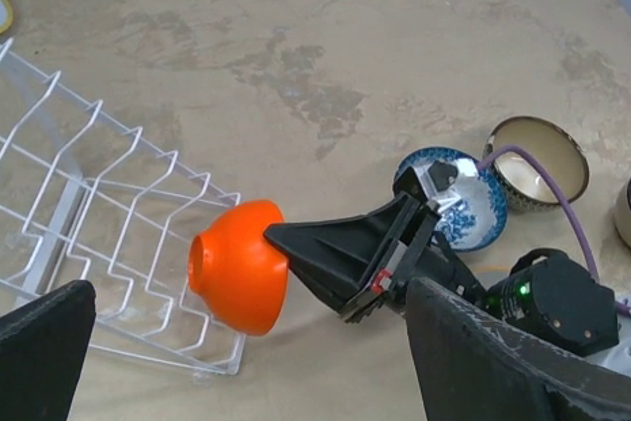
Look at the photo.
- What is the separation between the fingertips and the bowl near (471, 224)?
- roughly 17.6 inches
